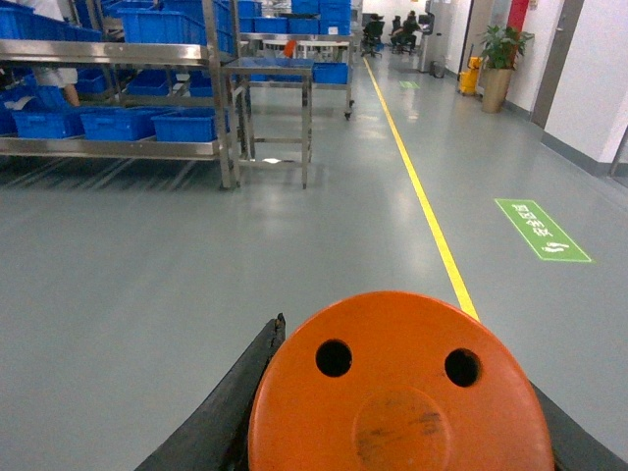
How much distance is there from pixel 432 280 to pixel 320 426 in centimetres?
187.4

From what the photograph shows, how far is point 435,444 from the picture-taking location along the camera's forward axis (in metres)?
0.062

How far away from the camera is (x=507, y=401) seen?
63 millimetres

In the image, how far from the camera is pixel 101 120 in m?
2.428

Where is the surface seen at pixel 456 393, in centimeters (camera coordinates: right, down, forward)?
(2.2, 2.4, 6.4)

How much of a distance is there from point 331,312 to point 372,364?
0.037 ft

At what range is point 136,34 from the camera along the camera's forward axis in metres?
2.128

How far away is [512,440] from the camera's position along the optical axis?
0.062 m

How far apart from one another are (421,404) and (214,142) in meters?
2.597

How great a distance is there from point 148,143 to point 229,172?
20.45 inches

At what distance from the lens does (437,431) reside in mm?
63

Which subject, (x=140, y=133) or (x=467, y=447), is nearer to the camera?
(x=467, y=447)

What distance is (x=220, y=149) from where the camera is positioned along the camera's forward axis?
8.380 ft

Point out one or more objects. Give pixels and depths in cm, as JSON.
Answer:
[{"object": "orange cap", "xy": [397, 393], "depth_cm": 6.4}]

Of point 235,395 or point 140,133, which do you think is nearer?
point 235,395

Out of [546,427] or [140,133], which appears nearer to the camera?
[546,427]

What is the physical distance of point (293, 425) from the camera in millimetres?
64

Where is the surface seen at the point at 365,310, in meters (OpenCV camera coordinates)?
(0.008, 0.011, 0.068)
